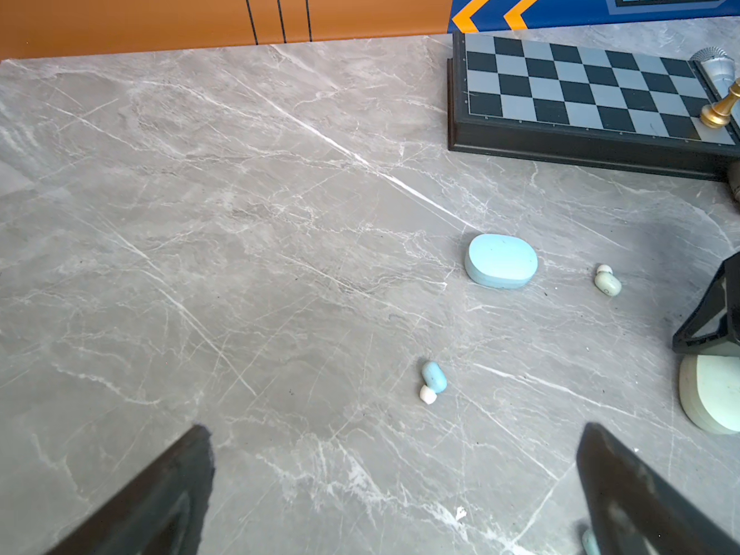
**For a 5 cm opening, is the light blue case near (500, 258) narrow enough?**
No.

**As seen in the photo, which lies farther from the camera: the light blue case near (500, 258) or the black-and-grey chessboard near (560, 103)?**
The black-and-grey chessboard.

